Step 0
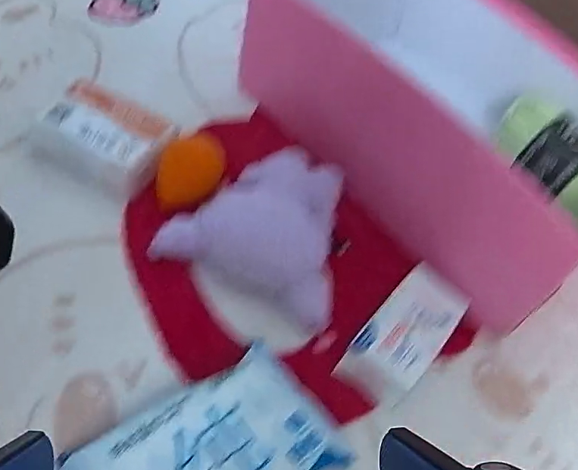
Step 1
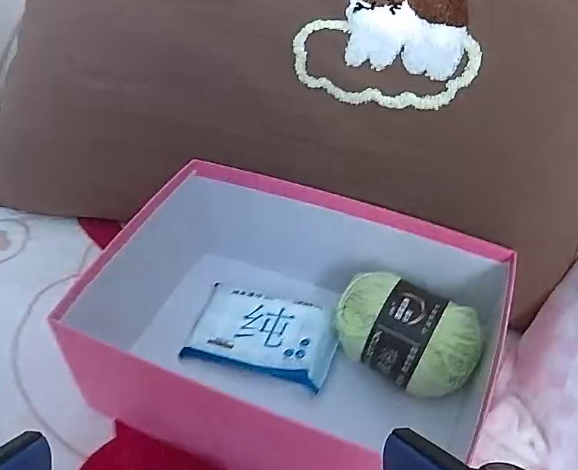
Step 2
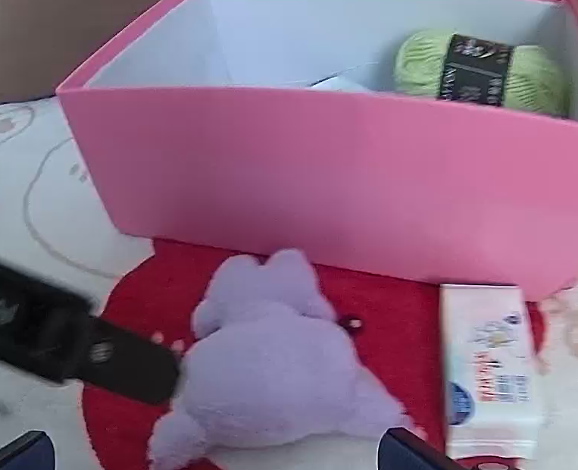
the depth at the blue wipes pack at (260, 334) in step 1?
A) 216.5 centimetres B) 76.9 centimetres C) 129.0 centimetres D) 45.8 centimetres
D) 45.8 centimetres
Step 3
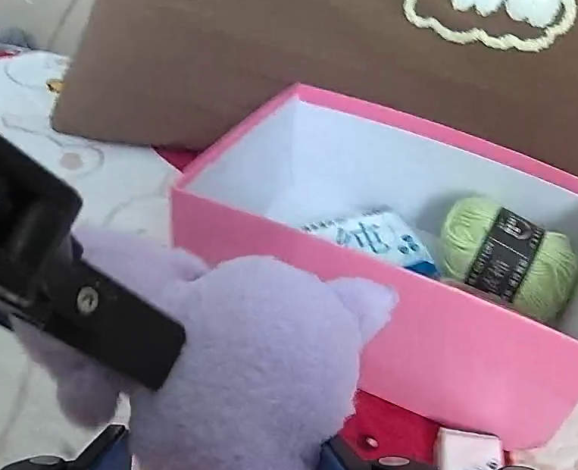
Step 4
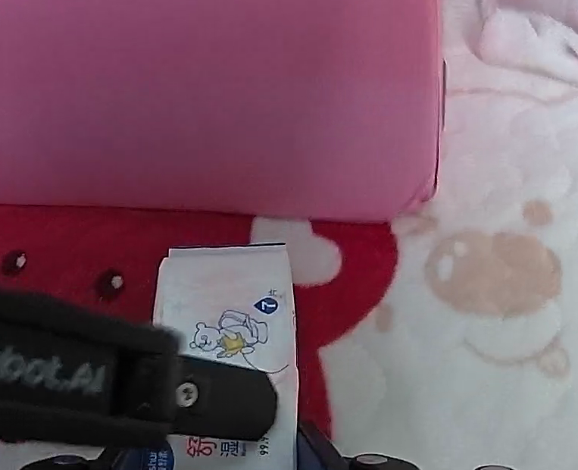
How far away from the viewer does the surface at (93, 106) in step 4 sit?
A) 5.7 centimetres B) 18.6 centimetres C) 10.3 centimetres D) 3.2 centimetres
B) 18.6 centimetres
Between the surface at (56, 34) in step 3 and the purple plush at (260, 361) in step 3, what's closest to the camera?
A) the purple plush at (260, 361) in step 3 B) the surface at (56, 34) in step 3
A) the purple plush at (260, 361) in step 3
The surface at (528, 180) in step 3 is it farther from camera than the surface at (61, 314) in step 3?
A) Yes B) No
A) Yes
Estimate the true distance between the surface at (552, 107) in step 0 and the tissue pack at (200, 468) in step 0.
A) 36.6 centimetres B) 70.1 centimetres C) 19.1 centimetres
A) 36.6 centimetres
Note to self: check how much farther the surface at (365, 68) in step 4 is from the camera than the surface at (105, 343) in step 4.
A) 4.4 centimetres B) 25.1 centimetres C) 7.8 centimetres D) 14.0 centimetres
C) 7.8 centimetres
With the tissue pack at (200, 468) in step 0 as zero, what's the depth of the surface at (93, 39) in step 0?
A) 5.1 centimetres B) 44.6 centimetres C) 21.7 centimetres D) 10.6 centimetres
C) 21.7 centimetres
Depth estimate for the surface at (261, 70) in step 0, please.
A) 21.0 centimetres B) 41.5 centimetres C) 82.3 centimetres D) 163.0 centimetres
B) 41.5 centimetres
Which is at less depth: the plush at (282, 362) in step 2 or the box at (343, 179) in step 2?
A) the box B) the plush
B) the plush
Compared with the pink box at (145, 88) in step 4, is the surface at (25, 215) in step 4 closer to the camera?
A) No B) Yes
A) No
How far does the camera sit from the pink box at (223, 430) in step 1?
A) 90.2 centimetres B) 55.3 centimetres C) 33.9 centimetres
C) 33.9 centimetres
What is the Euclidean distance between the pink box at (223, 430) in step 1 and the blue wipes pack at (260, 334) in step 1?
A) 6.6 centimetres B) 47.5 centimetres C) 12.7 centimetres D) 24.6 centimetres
C) 12.7 centimetres
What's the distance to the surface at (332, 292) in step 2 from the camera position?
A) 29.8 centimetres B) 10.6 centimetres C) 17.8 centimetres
A) 29.8 centimetres
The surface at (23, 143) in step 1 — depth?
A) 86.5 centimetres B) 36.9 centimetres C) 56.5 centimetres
C) 56.5 centimetres
